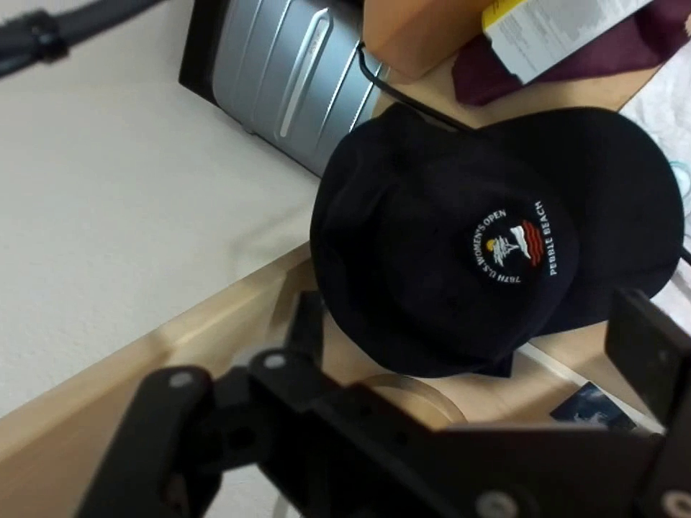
Along the camera's viewing axis, the surface at (277, 262) is 412mm out.
Between the surface at (571, 437) and the surface at (283, 118), the one more in the foreground is the surface at (571, 437).
The surface at (52, 365) and the surface at (88, 93) differ in depth, and the closer of them is the surface at (52, 365).
The camera sees the surface at (161, 39) at a depth of 1272mm.
The range from the camera to the surface at (278, 483) is 112mm.
The segment joining the surface at (278, 483) and the surface at (283, 118) has a length of 1082mm.
